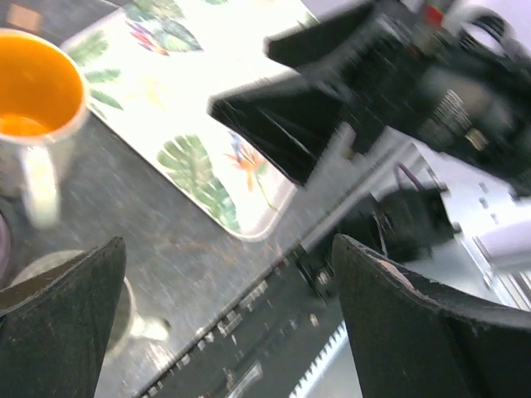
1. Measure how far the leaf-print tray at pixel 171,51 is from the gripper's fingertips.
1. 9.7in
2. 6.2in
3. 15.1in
3
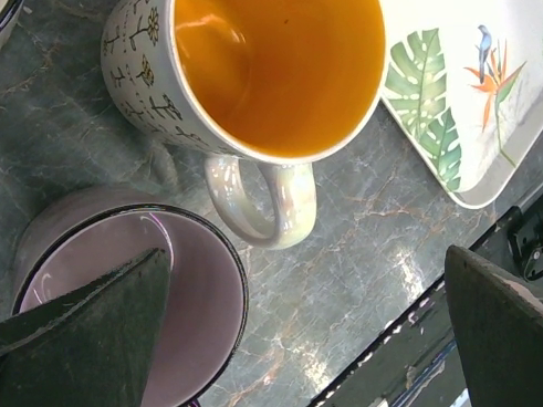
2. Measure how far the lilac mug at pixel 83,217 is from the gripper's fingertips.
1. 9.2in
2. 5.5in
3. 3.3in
3
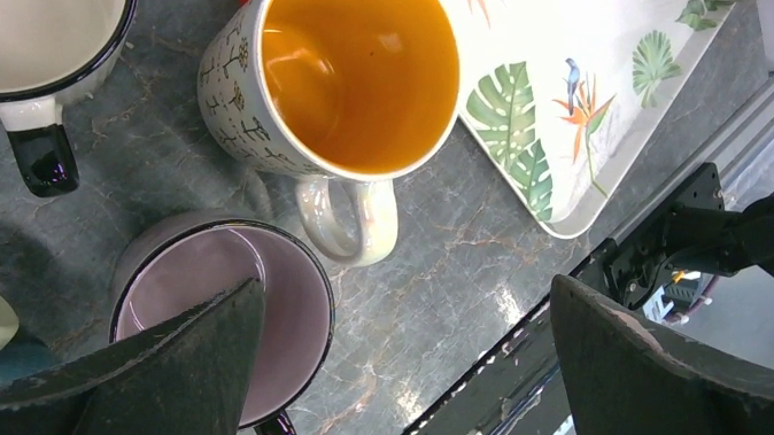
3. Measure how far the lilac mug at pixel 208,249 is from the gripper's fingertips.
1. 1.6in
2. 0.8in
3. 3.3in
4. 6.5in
4
